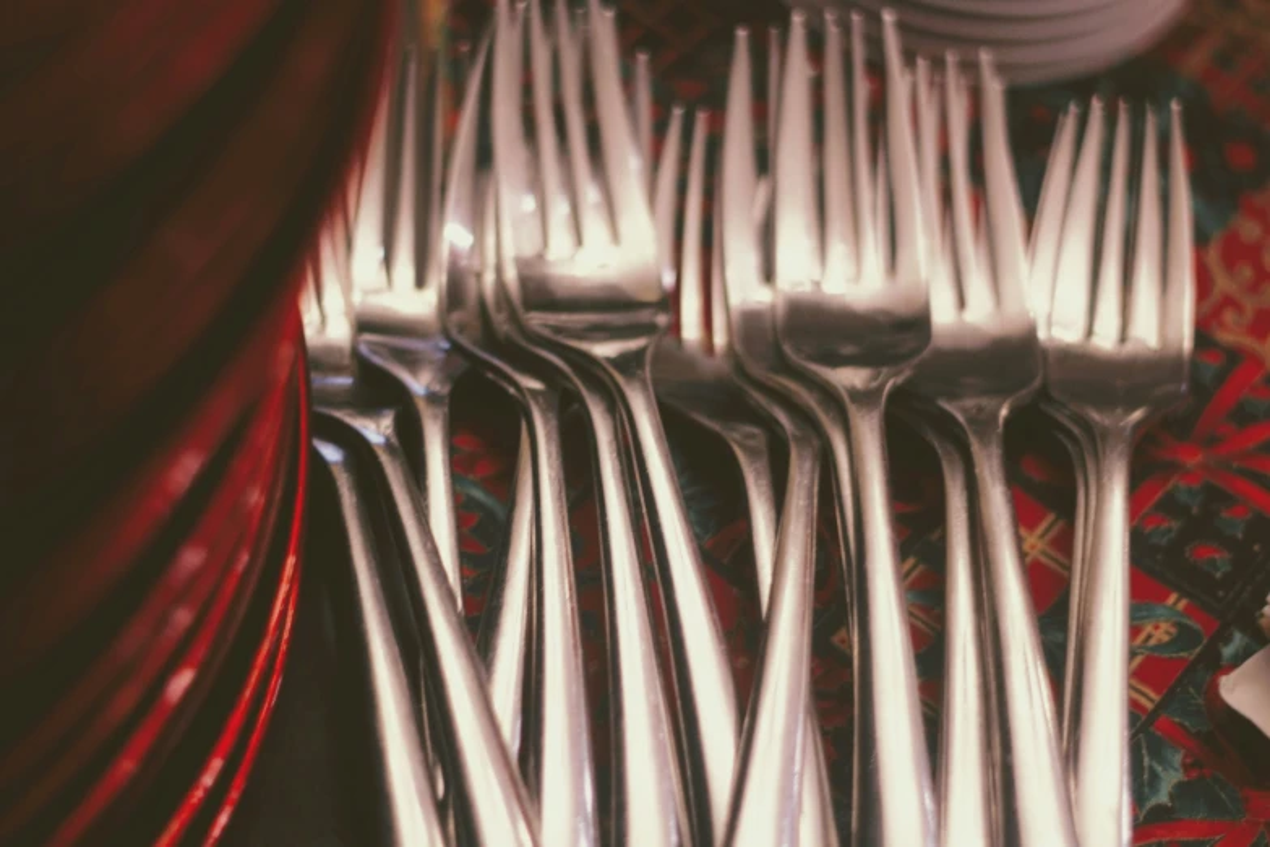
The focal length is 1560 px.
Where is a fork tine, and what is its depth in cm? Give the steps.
Pixel: (797, 167)
Edge pixels: (797, 12), (797, 284)
Size in the image = 284 - 12 = 272 px
True size ≈ 4.7 cm
Depth = focal length * true size / size in the image = 1560 * 4.7 / 272 = 27.0 cm
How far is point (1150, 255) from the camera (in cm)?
27.7
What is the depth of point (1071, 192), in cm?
29.0
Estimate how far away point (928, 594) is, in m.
0.25
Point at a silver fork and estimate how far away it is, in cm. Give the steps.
Pixel: (1111, 398)
Edge pixels: (1098, 839), (1124, 106)
Size in the image = sqrt((1124 - 1098)^2 + (839 - 106)^2) = 733 px
True size ≈ 12.3 cm
Depth = focal length * true size / size in the image = 1560 * 12.3 / 733 = 26.2 cm
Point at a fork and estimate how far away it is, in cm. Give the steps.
Pixel: (860, 369)
Edge pixels: (828, 18), (899, 842)
Size in the image = sqrt((899 - 828)^2 + (842 - 18)^2) = 827 px
True size ≈ 13.4 cm
Depth = focal length * true size / size in the image = 1560 * 13.4 / 827 = 25.3 cm
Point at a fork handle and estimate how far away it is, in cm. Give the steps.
Pixel: (683, 601)
Edge pixels: (635, 357), (722, 829)
Size in the image = sqrt((722 - 635)^2 + (829 - 357)^2) = 480 px
True size ≈ 6.8 cm
Depth = focal length * true size / size in the image = 1560 * 6.8 / 480 = 22.1 cm
